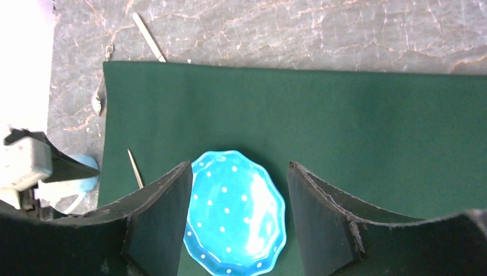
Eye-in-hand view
Input: If we only count the gripper's forward direction, how far is the slim pale handle at x=149, y=37 from the fingertips?
Options: 0.369 m | 0.656 m
Output: 0.369 m
Input: left/right distance from the fingertips to the slim pale handle at x=149, y=37
Options: left 0.178 m | right 0.178 m
Output: left 0.178 m
